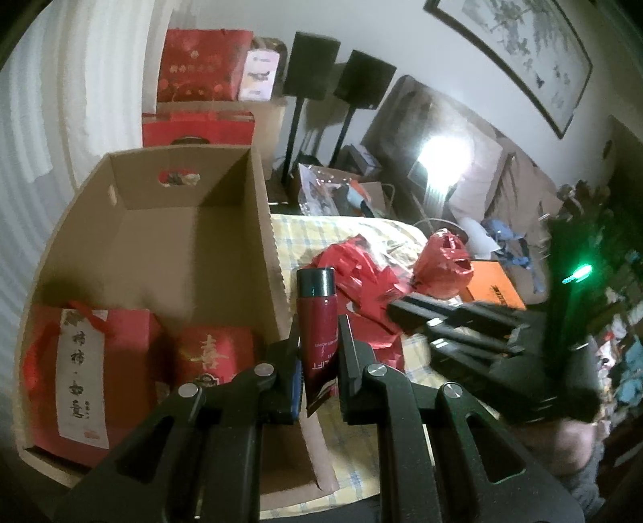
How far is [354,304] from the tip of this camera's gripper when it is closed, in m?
0.178

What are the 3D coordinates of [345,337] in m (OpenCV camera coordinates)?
(0.010, 0.031, 0.094)

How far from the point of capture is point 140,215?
310 mm

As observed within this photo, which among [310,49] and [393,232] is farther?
[310,49]

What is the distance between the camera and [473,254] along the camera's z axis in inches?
33.21

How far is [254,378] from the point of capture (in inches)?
2.92

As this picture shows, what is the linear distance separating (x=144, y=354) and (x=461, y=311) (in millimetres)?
229

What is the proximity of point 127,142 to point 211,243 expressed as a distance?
0.287 metres

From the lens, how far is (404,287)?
33.6 centimetres

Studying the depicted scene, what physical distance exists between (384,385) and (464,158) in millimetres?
1146

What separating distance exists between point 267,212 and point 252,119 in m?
0.440

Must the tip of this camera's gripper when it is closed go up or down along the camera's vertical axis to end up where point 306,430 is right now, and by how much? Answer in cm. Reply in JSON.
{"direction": "down", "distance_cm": 6.2}

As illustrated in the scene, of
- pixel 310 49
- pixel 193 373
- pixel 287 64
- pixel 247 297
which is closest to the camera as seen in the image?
pixel 193 373

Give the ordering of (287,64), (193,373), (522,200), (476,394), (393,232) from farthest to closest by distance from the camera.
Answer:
(522,200), (287,64), (393,232), (193,373), (476,394)

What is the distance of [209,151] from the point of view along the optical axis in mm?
291

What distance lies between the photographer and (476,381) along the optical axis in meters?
0.094

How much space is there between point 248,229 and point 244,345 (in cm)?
15.8

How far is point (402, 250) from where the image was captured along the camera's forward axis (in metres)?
0.435

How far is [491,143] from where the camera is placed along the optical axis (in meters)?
0.933

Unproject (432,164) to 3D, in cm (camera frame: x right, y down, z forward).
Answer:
(34.3, -28.7, 65.7)

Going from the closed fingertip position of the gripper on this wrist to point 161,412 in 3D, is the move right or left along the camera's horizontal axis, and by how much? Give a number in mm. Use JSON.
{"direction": "left", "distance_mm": 46}

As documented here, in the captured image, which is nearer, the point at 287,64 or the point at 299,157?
the point at 287,64

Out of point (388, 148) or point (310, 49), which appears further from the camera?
point (388, 148)

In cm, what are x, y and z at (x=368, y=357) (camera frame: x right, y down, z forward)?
(1.8, 3.7, 8.7)

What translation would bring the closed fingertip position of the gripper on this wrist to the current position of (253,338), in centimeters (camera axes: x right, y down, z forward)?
(-5.3, 3.0, 5.9)

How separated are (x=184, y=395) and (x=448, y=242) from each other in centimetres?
39.6

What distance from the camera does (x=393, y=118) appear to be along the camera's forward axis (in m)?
0.970
